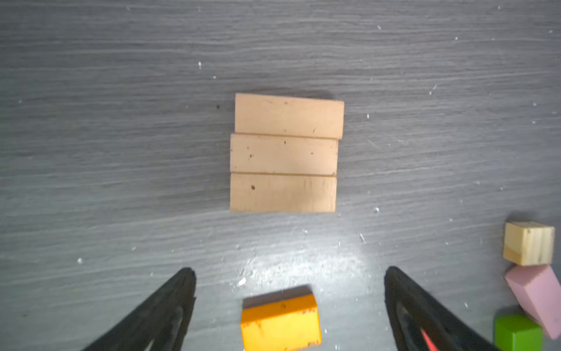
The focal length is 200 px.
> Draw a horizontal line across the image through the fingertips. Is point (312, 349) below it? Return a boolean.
true
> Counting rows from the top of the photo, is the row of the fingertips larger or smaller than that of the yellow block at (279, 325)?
smaller
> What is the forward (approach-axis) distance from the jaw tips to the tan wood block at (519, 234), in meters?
approximately 0.059 m
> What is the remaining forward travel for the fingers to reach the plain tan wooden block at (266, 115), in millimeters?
approximately 71 mm
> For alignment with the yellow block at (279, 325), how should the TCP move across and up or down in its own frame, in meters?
0.004 m left, 0.072 m down
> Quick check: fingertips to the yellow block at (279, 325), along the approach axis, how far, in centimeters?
approximately 1.9 cm
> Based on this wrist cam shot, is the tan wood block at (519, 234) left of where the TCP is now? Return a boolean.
false
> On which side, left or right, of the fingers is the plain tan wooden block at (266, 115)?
left
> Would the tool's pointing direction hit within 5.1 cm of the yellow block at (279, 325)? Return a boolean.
false
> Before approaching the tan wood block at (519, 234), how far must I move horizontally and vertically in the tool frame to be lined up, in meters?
0.195 m right, 0.031 m down
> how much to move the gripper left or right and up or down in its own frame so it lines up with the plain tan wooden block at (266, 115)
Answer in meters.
0.012 m left, 0.059 m up
